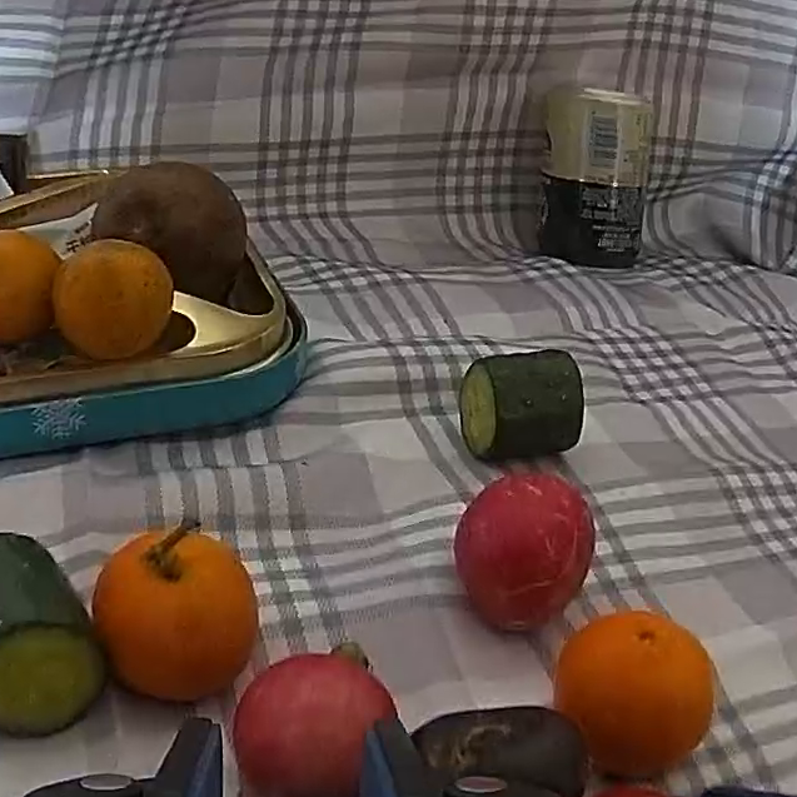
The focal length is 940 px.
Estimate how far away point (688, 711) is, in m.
0.206
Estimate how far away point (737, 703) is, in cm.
23.8
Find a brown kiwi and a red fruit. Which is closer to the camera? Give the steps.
Brown kiwi: at (169, 207), depth ≈ 32.6 cm
Red fruit: at (523, 539), depth ≈ 24.0 cm
Depths: 24.0 < 32.6
Closer: red fruit
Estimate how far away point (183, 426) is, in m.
0.312
